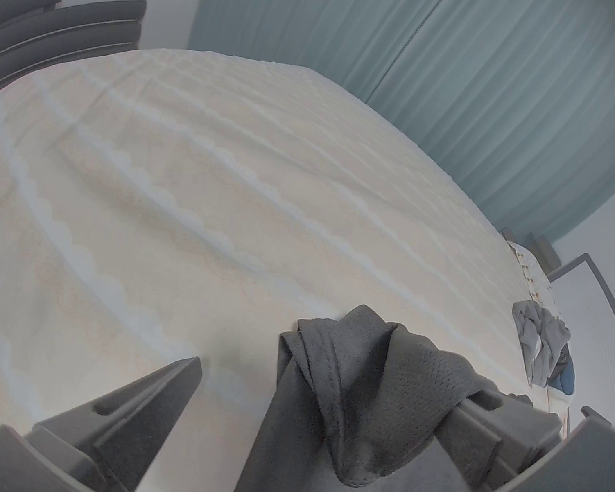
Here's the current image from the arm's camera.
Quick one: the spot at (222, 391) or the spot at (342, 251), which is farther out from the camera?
spot at (342, 251)

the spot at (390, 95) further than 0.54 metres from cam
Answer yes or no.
yes

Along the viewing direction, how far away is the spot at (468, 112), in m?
0.937

